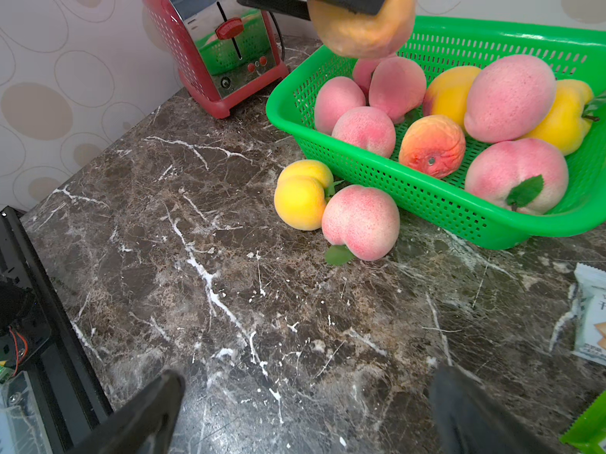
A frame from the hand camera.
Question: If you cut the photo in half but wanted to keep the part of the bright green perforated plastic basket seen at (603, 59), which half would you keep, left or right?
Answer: Right.

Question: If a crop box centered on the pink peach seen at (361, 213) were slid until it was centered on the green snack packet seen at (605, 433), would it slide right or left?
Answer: Right.

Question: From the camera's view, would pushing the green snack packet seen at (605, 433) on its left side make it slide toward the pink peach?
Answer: No.

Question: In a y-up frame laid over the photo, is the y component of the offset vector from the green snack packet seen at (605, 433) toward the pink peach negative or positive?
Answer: Positive.

